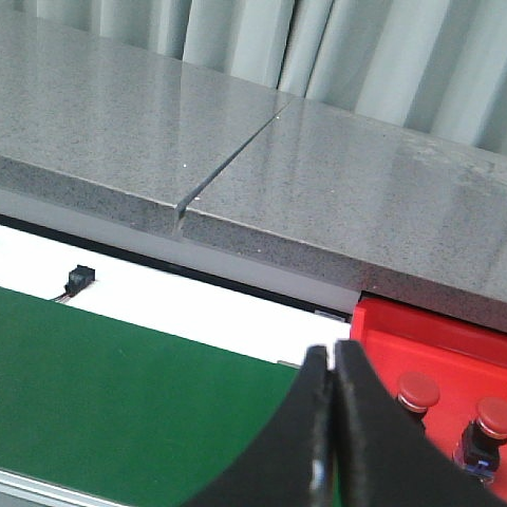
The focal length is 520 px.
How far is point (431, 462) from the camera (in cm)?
7.0
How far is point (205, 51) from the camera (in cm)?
111.5
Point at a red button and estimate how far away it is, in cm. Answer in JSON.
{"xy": [498, 414], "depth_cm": 43.1}
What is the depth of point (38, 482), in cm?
30.8
